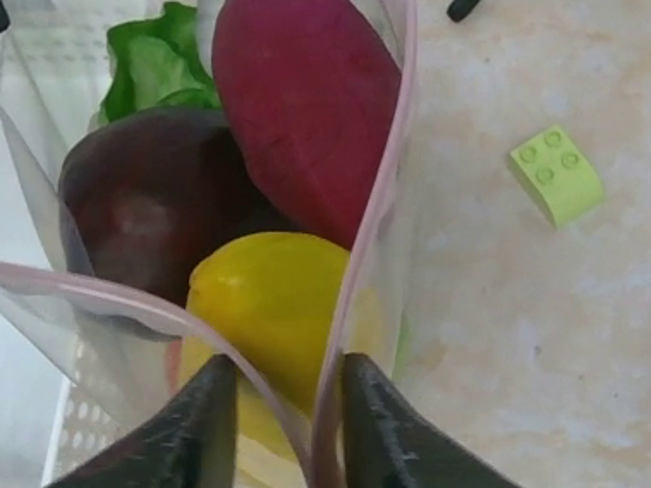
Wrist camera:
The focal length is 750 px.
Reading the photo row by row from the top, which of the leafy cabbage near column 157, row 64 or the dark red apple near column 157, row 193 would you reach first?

the leafy cabbage

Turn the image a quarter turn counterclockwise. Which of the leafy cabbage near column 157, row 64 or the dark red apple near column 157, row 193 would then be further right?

the dark red apple

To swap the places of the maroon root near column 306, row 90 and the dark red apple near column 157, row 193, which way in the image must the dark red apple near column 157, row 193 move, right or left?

right

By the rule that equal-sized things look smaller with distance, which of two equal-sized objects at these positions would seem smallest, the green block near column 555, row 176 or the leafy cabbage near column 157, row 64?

the green block

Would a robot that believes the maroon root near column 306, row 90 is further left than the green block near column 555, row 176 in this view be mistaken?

no

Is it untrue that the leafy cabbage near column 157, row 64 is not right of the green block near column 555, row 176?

no

